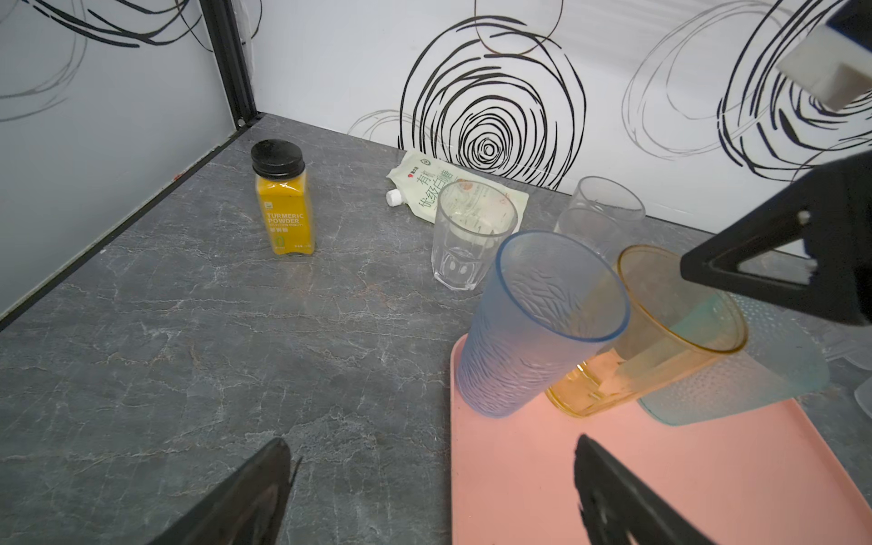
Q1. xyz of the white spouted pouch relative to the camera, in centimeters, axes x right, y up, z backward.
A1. (-1.6, 14.1, -45.5)

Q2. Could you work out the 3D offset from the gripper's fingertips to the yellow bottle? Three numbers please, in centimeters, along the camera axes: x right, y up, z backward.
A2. (-13.7, 15.0, -17.5)

